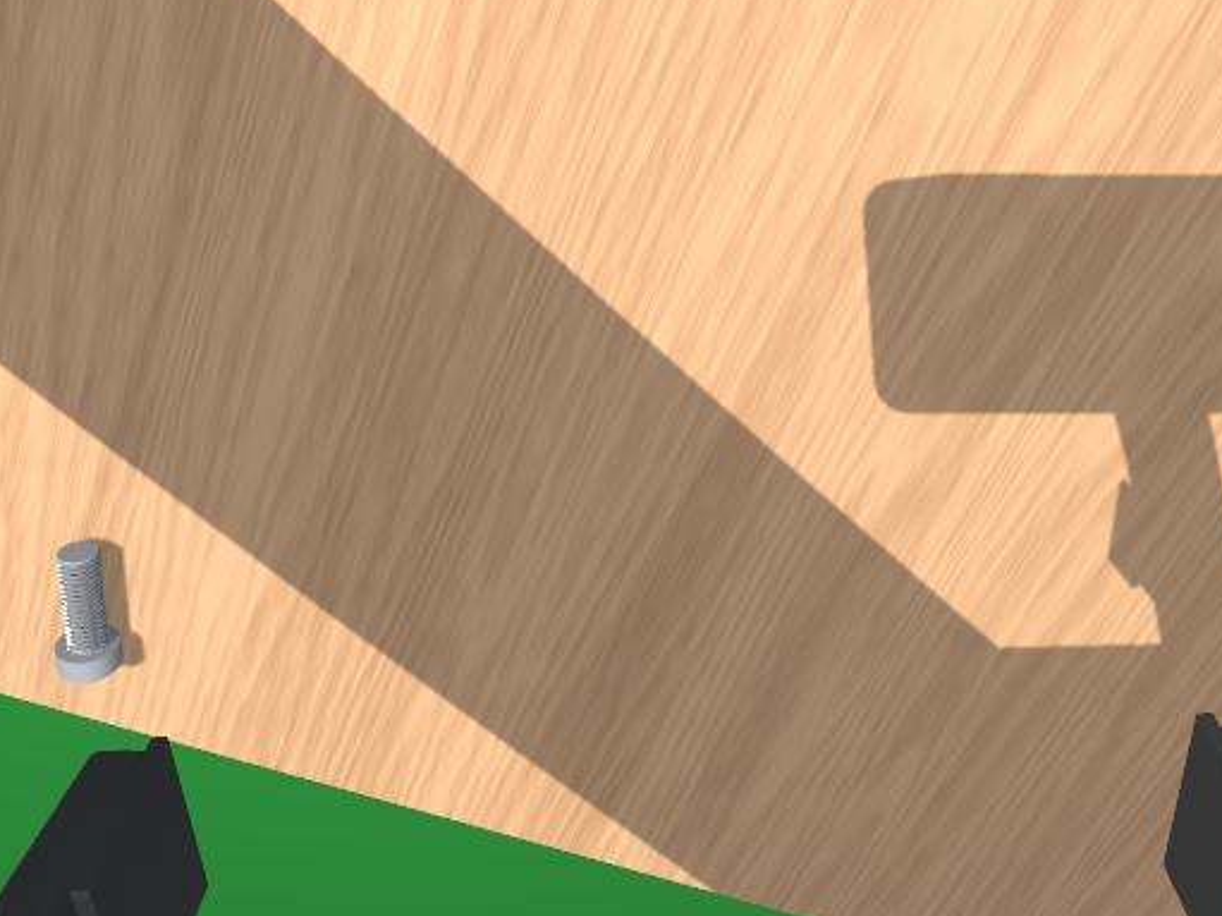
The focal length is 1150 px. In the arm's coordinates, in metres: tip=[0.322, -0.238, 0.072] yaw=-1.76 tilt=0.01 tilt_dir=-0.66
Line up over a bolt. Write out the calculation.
Bolt: at (84, 618)
Spot straight below the gripper: (664, 260)
Gap right in the picture ≈ -0.117 m
Gap up in the picture ≈ -0.068 m
Picture right, in the arm's axes = (cos(yaw), sin(yaw)) = (cos(-1.76), sin(-1.76)) = (-0.188, -0.982)
Picture up, in the arm's axes = (-sin(yaw), cos(yaw)) = (0.982, -0.188)
Move = gap right × picture right + gap up × picture up = -0.117 × (-0.188, -0.982) + (-0.068) × (0.982, -0.188) = (-0.045, 0.128) m
Goal = tip + move = (0.322, -0.238) + (-0.045, 0.128) = (0.277, -0.110) m
Distance to move = √((-0.045)² + 0.128²) = 0.136 m
Lined up before the move (within 0.02 m)? 0.136 ≥ 0.02, so no
